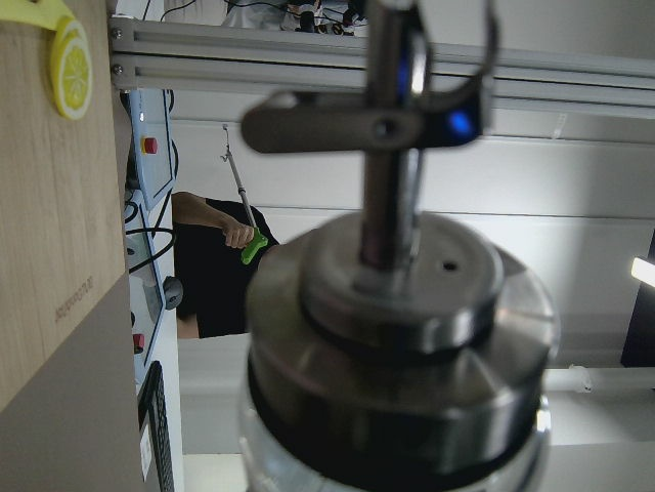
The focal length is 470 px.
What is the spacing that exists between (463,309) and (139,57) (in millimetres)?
452

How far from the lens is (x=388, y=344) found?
12.2 cm

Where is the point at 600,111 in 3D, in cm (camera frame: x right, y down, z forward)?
(31.1, -15.3, 54.1)

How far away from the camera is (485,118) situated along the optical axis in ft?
0.395

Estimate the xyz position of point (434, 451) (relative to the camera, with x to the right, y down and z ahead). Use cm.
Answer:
(2.6, 5.1, 11.7)

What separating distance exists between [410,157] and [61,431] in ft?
1.302

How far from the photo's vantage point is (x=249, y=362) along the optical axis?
155 mm

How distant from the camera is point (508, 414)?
0.120m

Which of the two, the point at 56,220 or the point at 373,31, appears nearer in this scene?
the point at 373,31

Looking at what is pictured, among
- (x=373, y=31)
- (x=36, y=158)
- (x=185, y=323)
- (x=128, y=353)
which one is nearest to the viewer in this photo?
(x=373, y=31)

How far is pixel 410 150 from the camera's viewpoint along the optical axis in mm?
118

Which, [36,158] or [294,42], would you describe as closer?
[36,158]

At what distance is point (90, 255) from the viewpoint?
395mm

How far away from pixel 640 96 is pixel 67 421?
674mm

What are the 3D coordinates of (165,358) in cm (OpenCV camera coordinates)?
(-40.4, 28.1, 117.1)

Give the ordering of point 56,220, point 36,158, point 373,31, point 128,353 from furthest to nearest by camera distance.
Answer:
point 128,353
point 56,220
point 36,158
point 373,31

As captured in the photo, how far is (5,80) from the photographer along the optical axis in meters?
0.265

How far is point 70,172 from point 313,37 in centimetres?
26.5

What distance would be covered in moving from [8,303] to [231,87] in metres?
0.298

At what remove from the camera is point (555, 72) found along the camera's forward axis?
51.5 cm

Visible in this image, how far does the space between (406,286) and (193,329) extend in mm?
1532

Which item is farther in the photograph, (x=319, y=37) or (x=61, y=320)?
(x=319, y=37)

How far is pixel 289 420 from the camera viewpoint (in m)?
0.129
